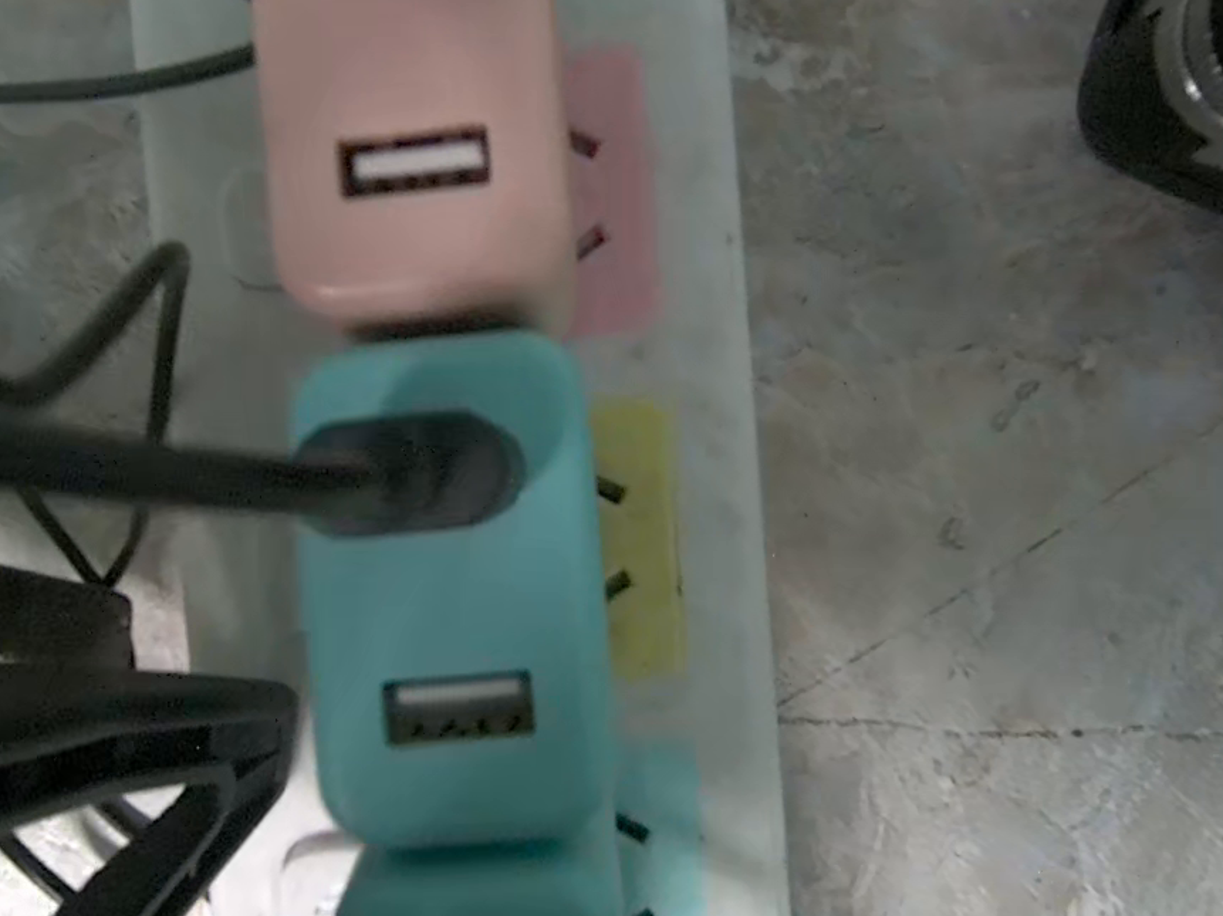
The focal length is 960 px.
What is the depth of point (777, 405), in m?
0.153
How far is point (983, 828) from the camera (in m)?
0.154
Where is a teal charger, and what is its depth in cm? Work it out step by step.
Location: (463, 719)
Opposite edges: (301, 605), (601, 582)
Size in the image = sqrt((601 - 301)^2 + (605 - 582)^2) = 301 px
Actual size: about 2.5 cm
Distance from the camera = focal length * actual size / size in the image = 960 * 2.5 / 301 = 8.0 cm
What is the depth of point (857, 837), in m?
0.155
